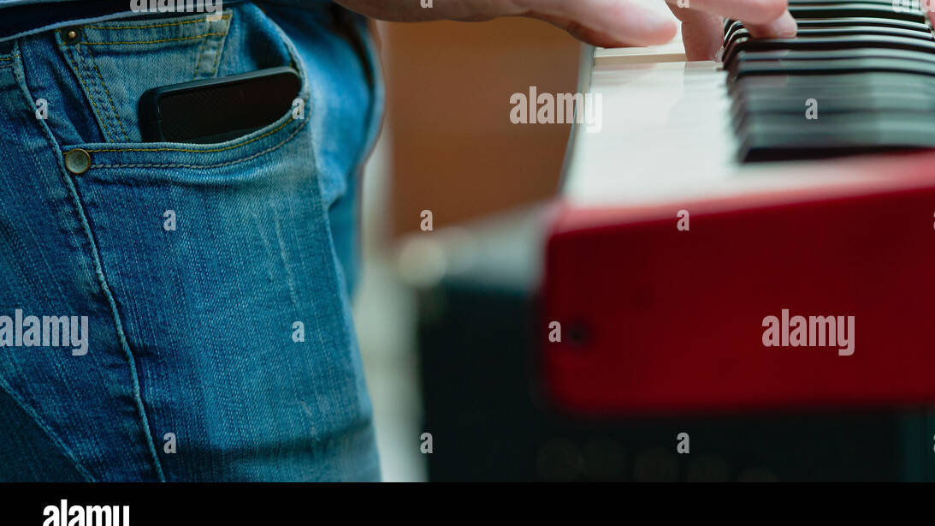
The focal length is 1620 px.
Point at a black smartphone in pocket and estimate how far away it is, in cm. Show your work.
Pixel: (217, 106)
Edge pixels: (139, 123), (300, 89)
Span in pixels = sqrt((300 - 139)^2 + (123 - 89)^2) = 165 px
Actual span: about 7.0 cm
Depth = focal length * actual span / span in pixels = 1620 * 7.0 / 165 = 68.7 cm
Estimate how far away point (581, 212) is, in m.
0.542
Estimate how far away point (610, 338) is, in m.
0.541
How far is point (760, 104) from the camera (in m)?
0.594
